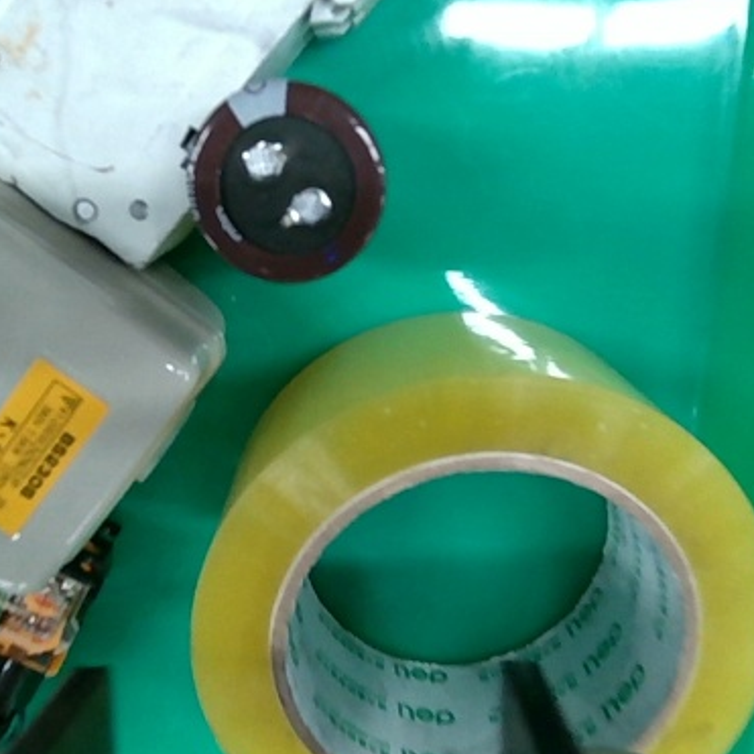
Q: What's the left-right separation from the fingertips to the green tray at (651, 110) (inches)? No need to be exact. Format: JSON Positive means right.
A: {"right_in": 3}
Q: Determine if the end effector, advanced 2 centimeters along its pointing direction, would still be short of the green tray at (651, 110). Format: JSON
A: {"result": false}
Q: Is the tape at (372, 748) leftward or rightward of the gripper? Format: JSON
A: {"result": "right"}
